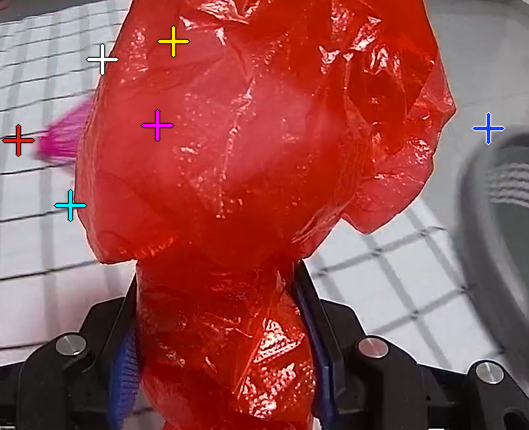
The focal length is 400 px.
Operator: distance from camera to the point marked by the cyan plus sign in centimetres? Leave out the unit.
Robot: 24.5
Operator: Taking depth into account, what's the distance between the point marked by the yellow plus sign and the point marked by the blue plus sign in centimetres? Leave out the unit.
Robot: 130.1
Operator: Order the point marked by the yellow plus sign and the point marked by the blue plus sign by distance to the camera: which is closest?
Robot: point marked by the yellow plus sign
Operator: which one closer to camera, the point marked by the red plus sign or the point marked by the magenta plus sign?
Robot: point marked by the magenta plus sign
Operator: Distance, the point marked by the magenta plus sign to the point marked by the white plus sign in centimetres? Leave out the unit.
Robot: 37.2
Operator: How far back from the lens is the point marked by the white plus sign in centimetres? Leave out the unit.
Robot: 36.7
